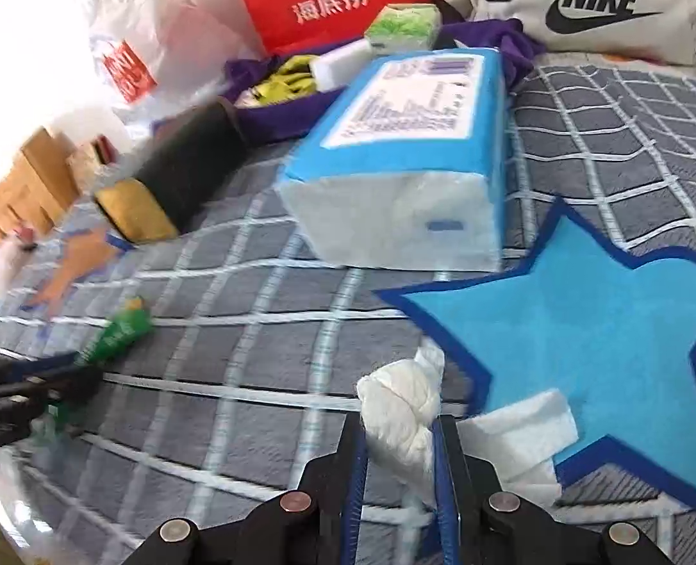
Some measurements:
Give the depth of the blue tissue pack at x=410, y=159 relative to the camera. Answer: 144 mm
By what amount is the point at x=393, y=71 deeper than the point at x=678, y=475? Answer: 135 mm
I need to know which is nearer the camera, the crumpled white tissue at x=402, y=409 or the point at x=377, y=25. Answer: The crumpled white tissue at x=402, y=409
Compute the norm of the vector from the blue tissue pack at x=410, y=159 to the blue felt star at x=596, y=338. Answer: 96 mm
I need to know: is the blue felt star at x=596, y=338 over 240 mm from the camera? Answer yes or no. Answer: No
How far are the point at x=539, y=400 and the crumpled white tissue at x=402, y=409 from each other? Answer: 45 mm
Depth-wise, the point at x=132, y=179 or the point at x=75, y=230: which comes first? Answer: The point at x=132, y=179
